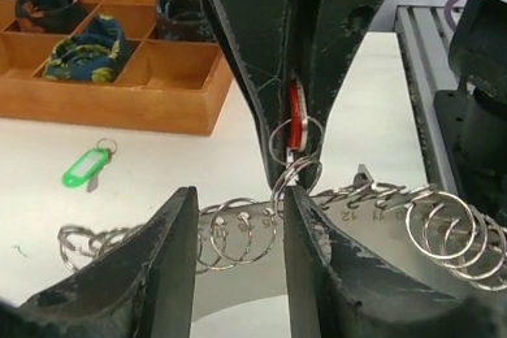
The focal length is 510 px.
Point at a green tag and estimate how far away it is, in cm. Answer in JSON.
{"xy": [96, 157], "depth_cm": 45.1}
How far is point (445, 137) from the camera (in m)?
0.444
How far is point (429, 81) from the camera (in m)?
0.536
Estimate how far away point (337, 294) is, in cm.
7.4
